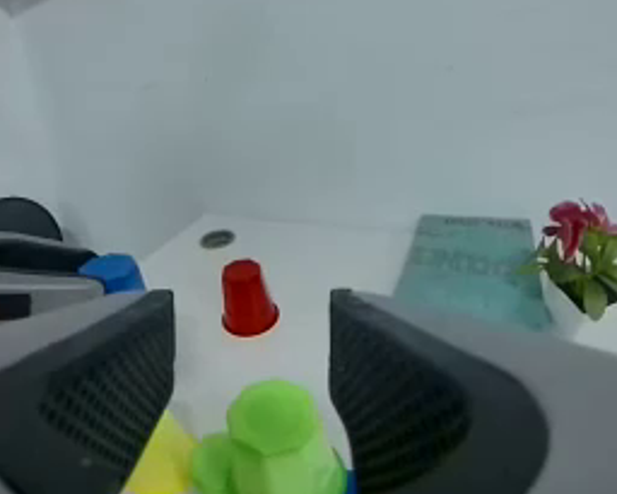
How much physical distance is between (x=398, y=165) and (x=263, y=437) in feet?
1.56

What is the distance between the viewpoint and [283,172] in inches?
26.02

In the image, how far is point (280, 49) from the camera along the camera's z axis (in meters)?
0.53

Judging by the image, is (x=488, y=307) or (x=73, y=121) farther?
(x=73, y=121)

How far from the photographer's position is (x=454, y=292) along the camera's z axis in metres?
0.44

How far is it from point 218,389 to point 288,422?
234mm

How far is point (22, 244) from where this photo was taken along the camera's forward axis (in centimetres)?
25.5

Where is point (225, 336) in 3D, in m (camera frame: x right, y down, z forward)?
(-0.101, 0.114, 0.469)

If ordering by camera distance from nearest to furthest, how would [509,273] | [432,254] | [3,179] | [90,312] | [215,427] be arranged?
[90,312], [215,427], [509,273], [432,254], [3,179]

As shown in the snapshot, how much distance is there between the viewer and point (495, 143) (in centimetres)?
50.4

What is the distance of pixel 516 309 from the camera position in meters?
0.40

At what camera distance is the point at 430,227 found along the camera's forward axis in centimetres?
57.1

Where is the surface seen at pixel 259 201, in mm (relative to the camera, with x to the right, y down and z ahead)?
(-96, -87, 719)

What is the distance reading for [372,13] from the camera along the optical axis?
45.6 centimetres

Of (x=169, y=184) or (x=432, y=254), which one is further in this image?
(x=169, y=184)

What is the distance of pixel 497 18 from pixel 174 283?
613 millimetres

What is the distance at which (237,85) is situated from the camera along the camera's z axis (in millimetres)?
598

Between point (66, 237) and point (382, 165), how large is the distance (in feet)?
3.69

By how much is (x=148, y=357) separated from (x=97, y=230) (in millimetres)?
1101

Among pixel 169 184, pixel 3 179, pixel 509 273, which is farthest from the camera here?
pixel 3 179

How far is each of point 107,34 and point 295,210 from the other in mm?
583

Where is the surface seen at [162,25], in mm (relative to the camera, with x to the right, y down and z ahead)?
(-284, -421, 582)

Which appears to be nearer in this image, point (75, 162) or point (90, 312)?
point (90, 312)
